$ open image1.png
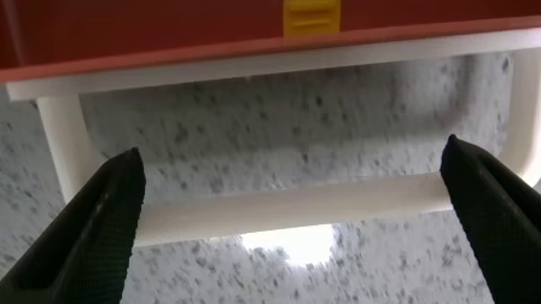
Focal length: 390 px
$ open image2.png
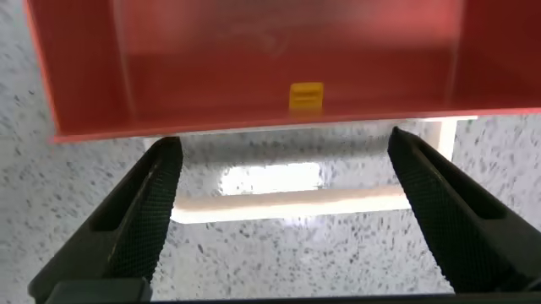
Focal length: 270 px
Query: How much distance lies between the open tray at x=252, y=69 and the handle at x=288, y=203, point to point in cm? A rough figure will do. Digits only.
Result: 9
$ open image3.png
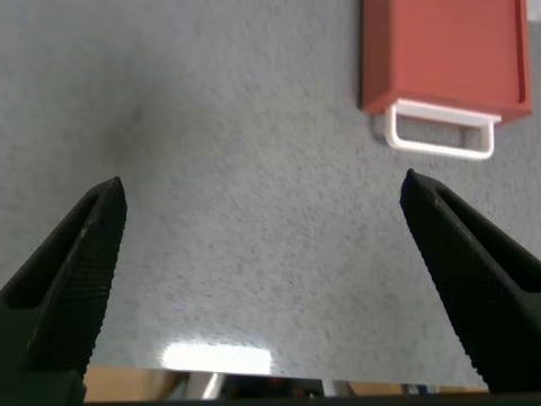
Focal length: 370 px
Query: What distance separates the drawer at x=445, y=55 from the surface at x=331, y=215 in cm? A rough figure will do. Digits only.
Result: 24
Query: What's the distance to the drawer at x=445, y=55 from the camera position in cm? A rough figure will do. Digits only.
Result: 47
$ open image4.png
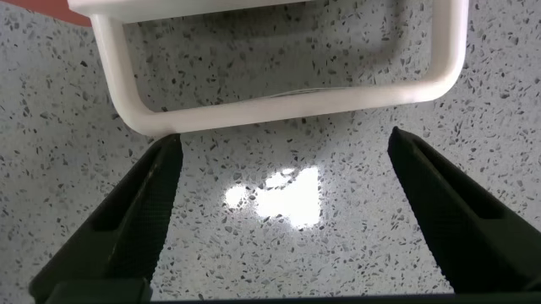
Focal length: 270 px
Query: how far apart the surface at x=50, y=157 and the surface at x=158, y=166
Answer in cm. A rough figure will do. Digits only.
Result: 11
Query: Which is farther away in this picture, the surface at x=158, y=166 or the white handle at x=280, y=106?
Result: white handle at x=280, y=106
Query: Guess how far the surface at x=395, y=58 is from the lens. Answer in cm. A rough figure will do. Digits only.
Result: 16
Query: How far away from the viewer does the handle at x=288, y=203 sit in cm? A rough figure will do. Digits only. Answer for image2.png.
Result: 18
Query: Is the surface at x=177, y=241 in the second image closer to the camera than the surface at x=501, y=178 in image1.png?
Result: No
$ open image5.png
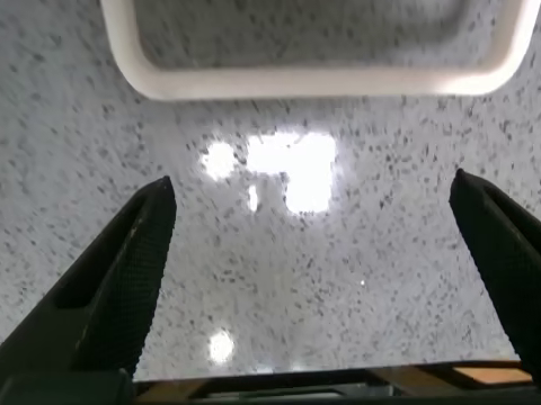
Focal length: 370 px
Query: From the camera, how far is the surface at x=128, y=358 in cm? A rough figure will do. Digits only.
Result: 8
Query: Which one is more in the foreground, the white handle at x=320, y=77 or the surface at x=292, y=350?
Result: white handle at x=320, y=77
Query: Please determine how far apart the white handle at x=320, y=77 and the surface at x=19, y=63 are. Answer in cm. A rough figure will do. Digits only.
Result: 13
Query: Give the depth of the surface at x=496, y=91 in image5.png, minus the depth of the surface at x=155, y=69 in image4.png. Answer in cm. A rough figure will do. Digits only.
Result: 3
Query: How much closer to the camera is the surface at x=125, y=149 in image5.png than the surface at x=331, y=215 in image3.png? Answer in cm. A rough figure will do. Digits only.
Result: 29
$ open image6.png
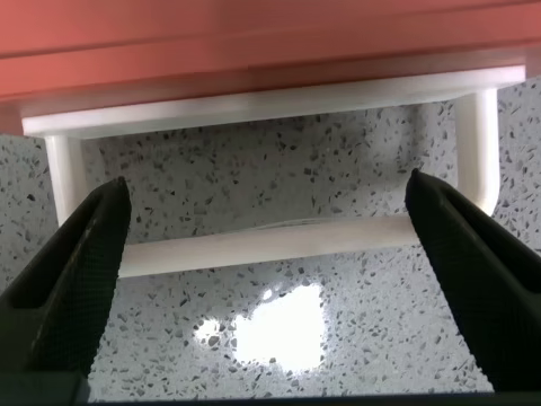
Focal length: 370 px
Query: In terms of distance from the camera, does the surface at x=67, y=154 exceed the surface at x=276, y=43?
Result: Yes
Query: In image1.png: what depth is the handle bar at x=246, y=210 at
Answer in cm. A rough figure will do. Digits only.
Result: 12
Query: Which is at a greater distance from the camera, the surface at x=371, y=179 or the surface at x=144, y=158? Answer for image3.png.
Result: surface at x=371, y=179
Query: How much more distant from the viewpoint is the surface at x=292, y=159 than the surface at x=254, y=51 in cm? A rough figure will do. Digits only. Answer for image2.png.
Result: 3
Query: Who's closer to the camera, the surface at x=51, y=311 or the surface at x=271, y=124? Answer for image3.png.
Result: surface at x=51, y=311
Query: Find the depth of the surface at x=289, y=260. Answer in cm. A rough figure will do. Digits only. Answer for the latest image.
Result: 17
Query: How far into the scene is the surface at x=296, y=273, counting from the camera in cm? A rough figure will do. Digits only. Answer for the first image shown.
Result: 17
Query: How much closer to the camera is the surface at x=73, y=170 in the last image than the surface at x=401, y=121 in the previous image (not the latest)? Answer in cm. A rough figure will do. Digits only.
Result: 7
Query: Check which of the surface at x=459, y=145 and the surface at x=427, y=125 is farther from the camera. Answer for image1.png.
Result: surface at x=427, y=125
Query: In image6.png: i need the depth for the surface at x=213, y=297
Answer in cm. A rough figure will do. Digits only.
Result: 17
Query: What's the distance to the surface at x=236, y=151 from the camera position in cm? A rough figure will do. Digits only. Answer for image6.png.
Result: 16
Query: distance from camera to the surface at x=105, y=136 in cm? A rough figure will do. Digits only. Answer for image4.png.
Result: 16
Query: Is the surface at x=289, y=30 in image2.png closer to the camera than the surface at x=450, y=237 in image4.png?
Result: No
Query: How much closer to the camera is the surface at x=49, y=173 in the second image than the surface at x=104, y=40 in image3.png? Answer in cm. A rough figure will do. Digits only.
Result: 25
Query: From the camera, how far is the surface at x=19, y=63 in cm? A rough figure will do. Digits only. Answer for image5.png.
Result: 16
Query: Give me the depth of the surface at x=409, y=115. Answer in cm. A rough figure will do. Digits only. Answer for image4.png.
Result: 16
